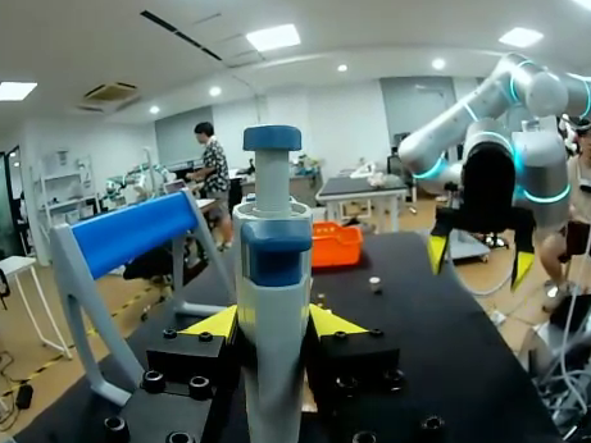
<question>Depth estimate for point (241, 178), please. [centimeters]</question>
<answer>451.8 cm</answer>
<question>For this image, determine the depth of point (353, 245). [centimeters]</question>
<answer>71.0 cm</answer>
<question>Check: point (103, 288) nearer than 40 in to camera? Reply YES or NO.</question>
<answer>NO</answer>
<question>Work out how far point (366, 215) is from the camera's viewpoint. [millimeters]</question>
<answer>4119 mm</answer>
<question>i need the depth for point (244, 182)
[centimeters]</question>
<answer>446.4 cm</answer>
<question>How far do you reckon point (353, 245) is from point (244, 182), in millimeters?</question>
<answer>3951 mm</answer>
